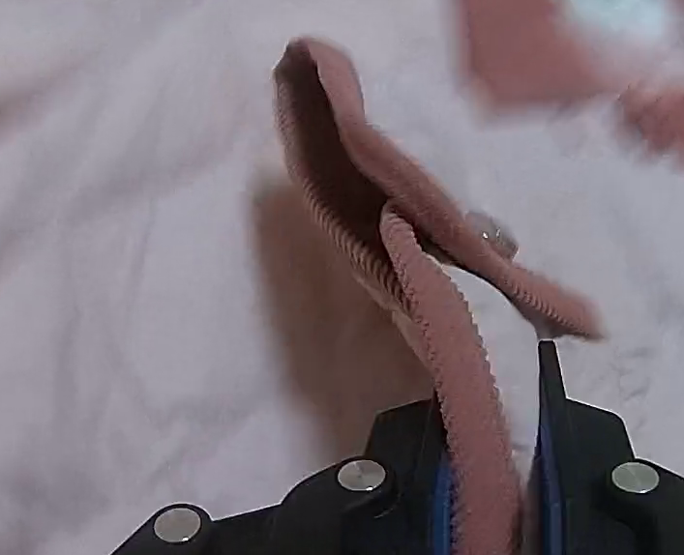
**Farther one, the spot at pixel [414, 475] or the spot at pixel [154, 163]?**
the spot at pixel [154, 163]

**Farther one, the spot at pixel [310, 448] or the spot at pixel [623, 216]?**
the spot at pixel [623, 216]

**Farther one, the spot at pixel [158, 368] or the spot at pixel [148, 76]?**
the spot at pixel [148, 76]

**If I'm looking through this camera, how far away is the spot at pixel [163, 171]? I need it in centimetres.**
18.1 centimetres

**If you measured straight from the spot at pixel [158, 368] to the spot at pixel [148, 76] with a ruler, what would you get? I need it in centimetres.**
9.6 centimetres

